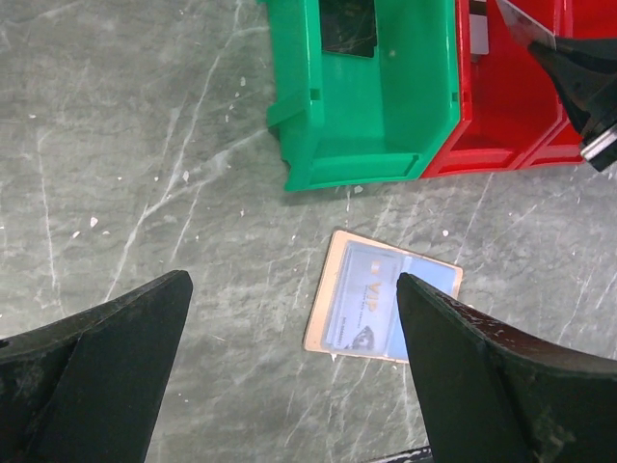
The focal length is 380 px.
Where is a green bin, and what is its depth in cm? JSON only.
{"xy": [359, 120], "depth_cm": 32.5}
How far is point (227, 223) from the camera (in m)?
0.28
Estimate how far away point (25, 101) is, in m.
0.23
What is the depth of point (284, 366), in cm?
31.4
